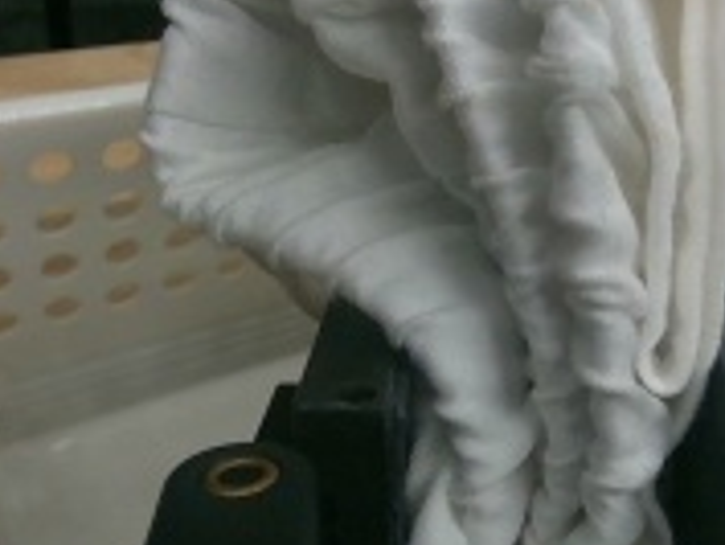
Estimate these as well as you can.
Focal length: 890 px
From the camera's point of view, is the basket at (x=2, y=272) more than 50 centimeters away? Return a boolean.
false
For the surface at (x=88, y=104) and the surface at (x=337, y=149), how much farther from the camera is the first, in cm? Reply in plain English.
Seen from the camera, the surface at (x=88, y=104) lies further off than the surface at (x=337, y=149) by about 8.3 centimeters.
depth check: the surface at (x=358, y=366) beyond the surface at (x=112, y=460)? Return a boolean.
false
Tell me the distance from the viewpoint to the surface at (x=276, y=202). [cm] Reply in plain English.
Relative to the camera, the surface at (x=276, y=202) sits at a depth of 10.4 centimeters.
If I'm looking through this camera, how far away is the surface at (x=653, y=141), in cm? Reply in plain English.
In camera coordinates, the surface at (x=653, y=141) has a depth of 7.9 centimeters.
